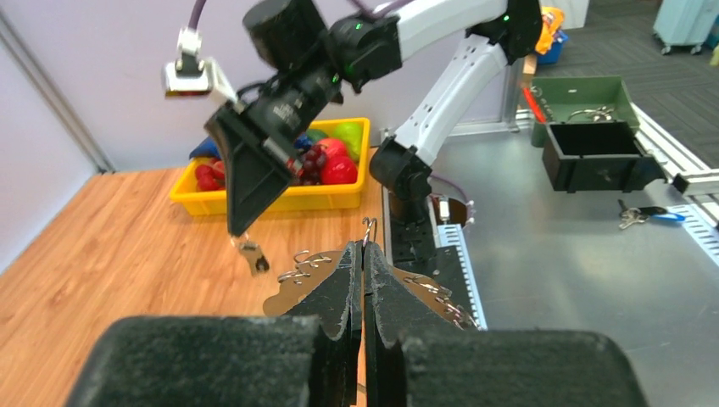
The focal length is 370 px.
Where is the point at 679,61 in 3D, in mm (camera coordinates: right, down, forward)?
(2367, -1099, 2740)

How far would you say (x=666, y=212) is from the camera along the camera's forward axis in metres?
0.59

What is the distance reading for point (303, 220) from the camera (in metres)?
0.68

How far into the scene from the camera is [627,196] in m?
0.63

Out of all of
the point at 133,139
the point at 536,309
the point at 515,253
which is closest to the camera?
the point at 536,309

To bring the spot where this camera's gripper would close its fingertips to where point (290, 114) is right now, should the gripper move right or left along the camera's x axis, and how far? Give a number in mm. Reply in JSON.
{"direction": "left", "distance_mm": 77}

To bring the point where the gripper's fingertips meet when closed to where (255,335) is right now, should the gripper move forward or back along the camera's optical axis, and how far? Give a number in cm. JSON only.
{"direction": "back", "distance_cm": 11.6}

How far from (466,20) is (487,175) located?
333 millimetres

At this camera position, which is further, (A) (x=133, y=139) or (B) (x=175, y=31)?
(A) (x=133, y=139)

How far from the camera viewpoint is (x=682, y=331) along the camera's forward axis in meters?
0.45

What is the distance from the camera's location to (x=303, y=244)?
63.7 centimetres

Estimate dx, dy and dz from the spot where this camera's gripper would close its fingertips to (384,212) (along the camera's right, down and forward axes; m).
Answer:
(0.035, -0.007, 0.519)

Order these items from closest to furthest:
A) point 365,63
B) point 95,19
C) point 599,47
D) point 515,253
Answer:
point 365,63 → point 515,253 → point 95,19 → point 599,47

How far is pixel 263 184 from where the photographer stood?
37.7cm

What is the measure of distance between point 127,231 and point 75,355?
0.846ft

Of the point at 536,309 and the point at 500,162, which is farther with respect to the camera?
the point at 500,162

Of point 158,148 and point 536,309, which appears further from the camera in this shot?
point 158,148

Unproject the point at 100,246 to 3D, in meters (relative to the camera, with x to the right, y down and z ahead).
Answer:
(-0.507, 0.075, 0.693)

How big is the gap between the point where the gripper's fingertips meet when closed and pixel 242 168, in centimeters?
25.3

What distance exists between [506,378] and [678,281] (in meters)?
0.64

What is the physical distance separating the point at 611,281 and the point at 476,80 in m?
0.34

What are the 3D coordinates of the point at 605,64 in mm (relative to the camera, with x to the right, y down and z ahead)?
(1865, -1106, 2824)

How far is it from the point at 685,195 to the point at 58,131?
1279mm

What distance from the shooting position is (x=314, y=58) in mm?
383

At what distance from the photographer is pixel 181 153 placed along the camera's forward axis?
93.2 centimetres

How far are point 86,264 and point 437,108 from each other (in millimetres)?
675

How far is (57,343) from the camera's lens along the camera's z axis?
542 millimetres
